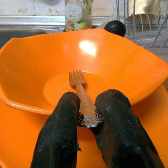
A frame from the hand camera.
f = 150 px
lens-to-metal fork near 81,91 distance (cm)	16.7
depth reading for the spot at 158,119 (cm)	16.7
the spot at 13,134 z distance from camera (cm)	14.8
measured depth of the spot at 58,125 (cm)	6.5
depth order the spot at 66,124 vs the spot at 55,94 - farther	spot at 55,94
